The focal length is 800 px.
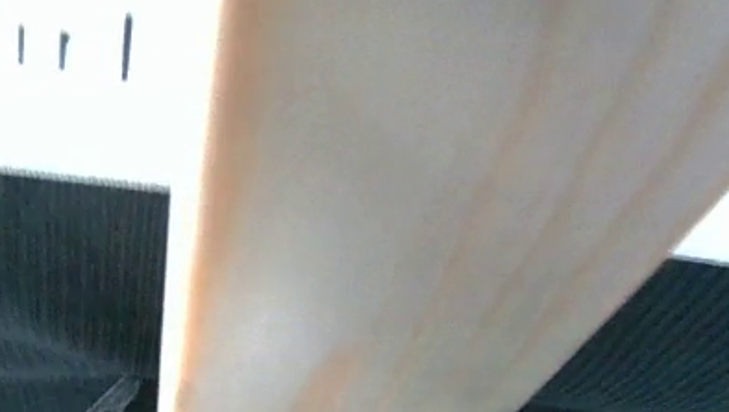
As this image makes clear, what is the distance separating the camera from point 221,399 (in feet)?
0.236

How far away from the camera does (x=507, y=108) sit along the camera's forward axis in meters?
0.049

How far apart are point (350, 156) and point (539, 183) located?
1.3cm

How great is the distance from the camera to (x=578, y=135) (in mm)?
52

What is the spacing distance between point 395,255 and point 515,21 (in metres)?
0.020

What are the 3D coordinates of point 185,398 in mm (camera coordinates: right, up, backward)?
(-17, -18, -72)

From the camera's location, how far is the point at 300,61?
45 mm

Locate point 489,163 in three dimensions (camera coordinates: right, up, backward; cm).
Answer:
(0.8, 0.3, -5.2)

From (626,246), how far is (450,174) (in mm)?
16

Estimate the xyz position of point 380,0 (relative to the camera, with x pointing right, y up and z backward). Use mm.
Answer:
(1, 10, -43)

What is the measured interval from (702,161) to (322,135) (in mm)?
25

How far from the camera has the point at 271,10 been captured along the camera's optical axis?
0.139 ft

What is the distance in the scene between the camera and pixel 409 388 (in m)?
0.073

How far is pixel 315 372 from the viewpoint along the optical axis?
0.227 ft

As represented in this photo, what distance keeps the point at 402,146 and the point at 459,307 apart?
18mm

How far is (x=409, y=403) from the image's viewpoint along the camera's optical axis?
0.246 feet

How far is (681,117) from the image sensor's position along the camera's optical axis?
2.03 inches
